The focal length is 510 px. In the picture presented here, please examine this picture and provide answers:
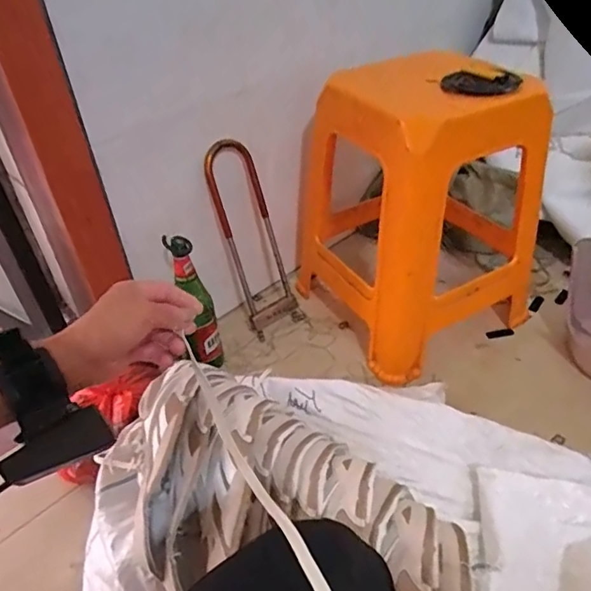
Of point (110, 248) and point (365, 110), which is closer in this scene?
point (365, 110)

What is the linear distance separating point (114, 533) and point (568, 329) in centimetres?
90.3

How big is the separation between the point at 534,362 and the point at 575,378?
0.08m

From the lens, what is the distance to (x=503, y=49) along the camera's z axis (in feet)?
4.32

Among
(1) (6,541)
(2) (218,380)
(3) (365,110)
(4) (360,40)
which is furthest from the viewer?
(4) (360,40)

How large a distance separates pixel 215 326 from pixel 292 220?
19.38 inches

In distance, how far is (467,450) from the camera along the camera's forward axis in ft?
2.40

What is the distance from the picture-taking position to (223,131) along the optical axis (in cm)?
101.9

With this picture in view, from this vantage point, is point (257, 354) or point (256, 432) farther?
point (257, 354)

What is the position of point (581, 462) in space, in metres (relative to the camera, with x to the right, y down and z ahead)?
(0.421, 0.246, 0.748)

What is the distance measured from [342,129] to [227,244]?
1.084ft

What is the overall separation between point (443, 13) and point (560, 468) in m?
1.14

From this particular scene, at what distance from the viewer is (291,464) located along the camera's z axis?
56.1 centimetres

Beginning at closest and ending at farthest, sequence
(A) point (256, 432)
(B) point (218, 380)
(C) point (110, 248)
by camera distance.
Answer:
(A) point (256, 432) → (B) point (218, 380) → (C) point (110, 248)

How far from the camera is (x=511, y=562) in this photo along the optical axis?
2.036 feet

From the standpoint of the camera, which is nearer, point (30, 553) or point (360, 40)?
point (30, 553)

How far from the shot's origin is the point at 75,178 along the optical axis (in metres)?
0.79

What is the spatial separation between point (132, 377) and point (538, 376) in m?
0.77

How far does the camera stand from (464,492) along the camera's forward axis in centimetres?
69.2

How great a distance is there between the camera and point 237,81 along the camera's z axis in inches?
37.20

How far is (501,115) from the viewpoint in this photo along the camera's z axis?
2.409 ft

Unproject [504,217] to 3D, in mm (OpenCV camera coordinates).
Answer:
(496, -185, 1206)

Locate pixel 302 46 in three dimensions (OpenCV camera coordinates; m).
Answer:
(0.014, -0.512, 1.043)
